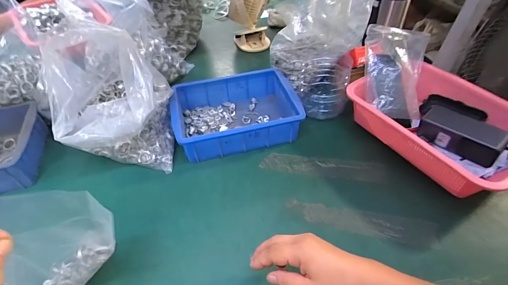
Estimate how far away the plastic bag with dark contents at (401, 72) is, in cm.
55.8
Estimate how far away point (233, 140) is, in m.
0.54
